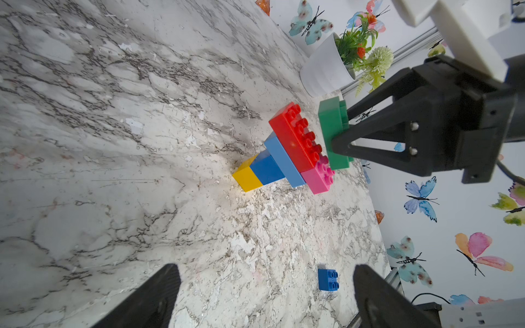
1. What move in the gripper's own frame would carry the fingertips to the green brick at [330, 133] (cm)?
6.0 right, 3.8 up, 10.0 forward
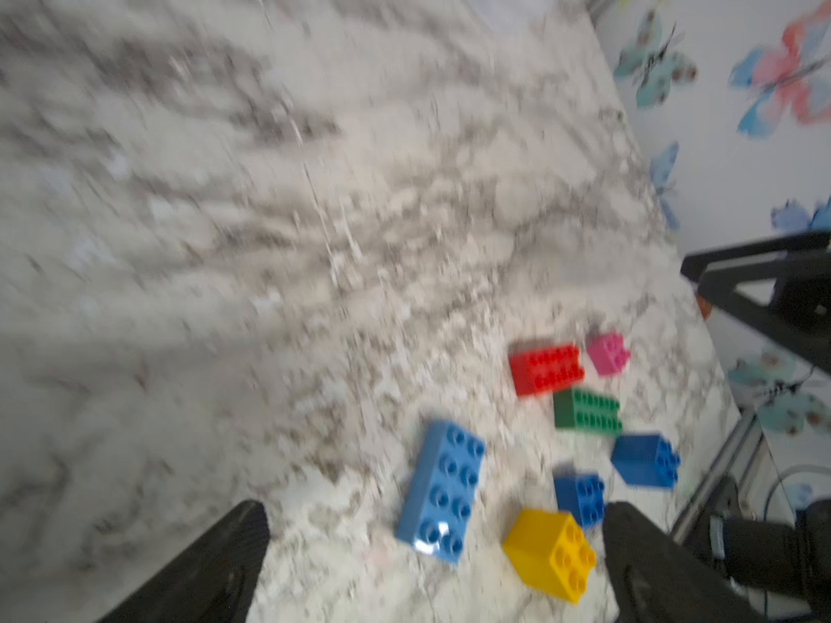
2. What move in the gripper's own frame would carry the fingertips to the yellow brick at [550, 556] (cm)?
7.0 right, 12.2 down, 6.1 forward
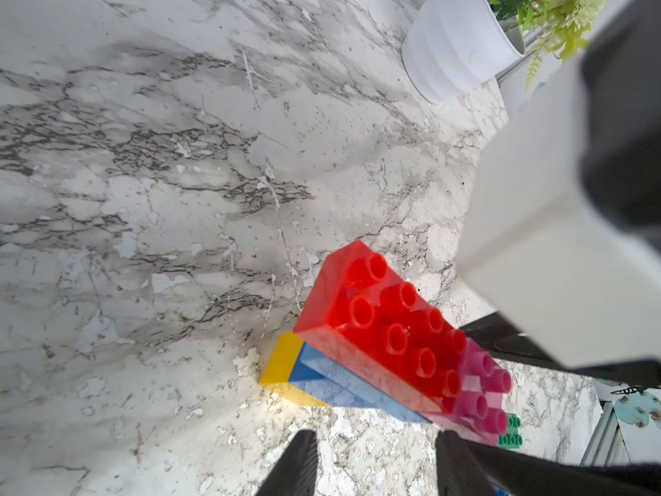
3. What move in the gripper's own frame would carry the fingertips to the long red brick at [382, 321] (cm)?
0.3 right, 2.9 up, 1.9 forward
